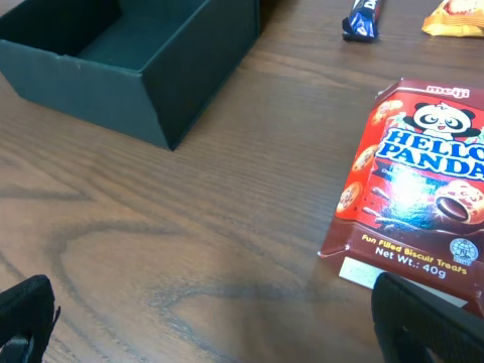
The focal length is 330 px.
| the yellow snack pack position wrt fingertips (millimetres) | 223 to the right / 82 up / 249 forward |
| the Hello Panda box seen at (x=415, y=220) left/right of gripper | right |
| the Hello Panda box ahead of fingertips along the tool axis (millimetres) | 70 |
